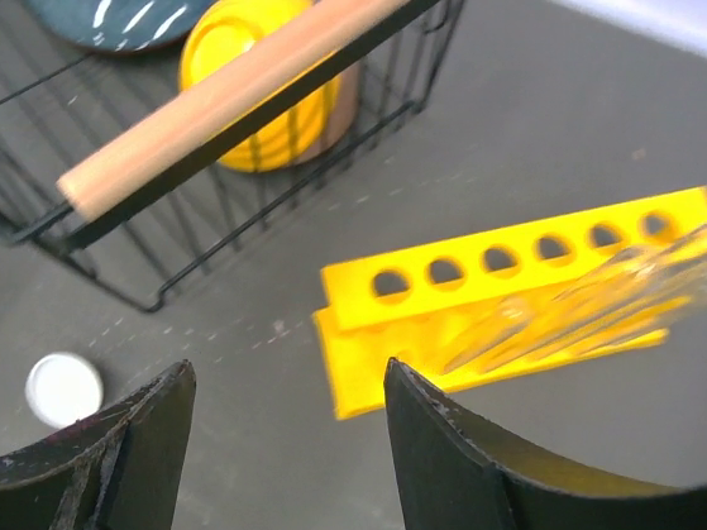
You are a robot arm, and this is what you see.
<question>If the rack near [47, 104] were slid sideways to the farther side edge of the photo, which edge would it reach, left or right?</question>
<answer>right</answer>
<question>The rack near [47, 104] lands on which side, right or left, if the image is flipped side-to-side?</question>
<answer>right</answer>
